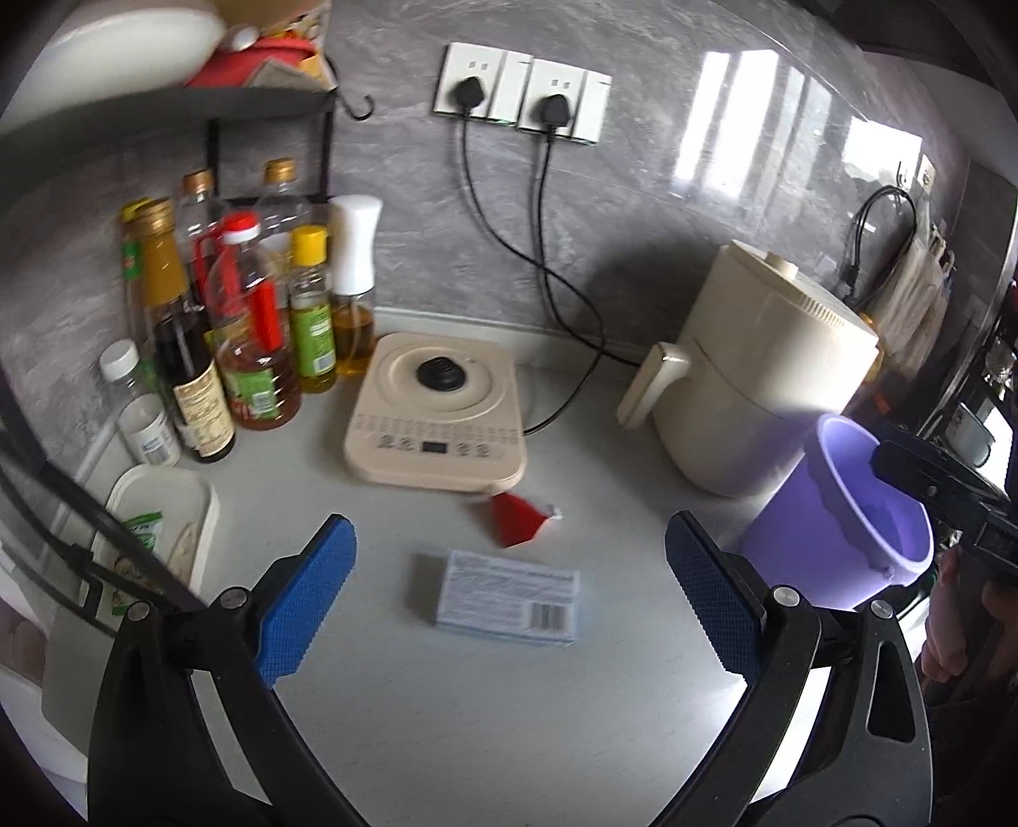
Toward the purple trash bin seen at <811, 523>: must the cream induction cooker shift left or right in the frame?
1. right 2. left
1

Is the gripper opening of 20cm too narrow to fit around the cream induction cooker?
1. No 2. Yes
1

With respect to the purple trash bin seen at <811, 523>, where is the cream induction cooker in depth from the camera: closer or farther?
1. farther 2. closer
1

